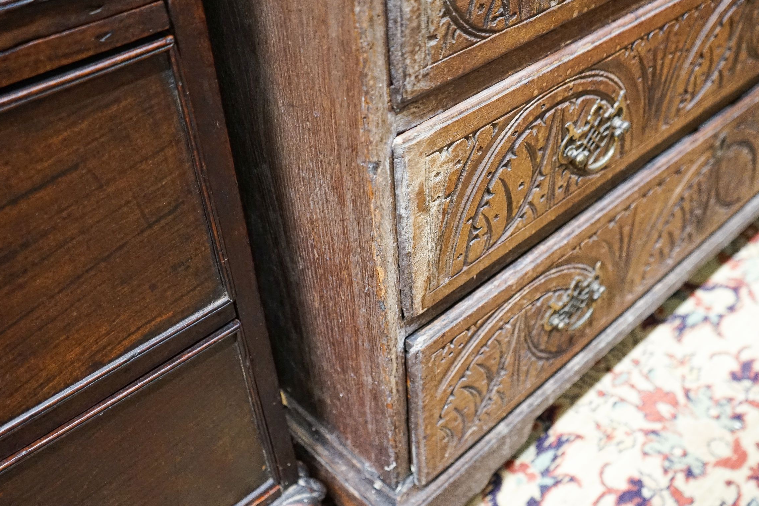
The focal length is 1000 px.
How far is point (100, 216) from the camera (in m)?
0.776
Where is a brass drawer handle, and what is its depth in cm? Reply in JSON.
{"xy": [594, 138], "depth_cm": 98.1}
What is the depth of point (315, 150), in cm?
83.8
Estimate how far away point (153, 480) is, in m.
0.919
